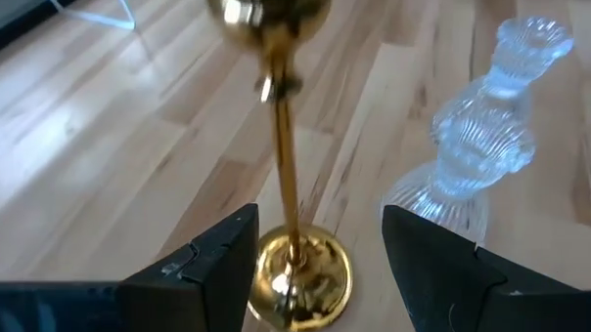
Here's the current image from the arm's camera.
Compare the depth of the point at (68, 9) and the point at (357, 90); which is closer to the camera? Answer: the point at (357, 90)
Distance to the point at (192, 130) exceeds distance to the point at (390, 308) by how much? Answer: approximately 0.091 m
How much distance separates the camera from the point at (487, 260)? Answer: approximately 0.068 m
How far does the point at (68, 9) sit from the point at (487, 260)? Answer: approximately 0.532 m
